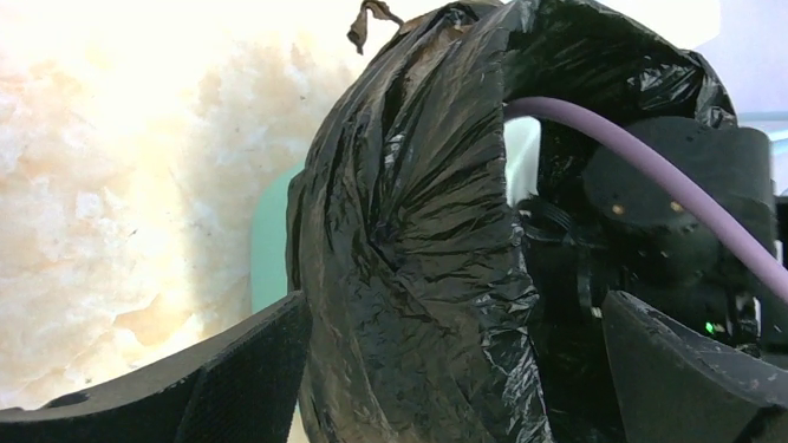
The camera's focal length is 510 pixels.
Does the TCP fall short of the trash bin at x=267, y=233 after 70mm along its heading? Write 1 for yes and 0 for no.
1
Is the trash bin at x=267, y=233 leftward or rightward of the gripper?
left
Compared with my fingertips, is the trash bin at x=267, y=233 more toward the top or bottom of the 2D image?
top
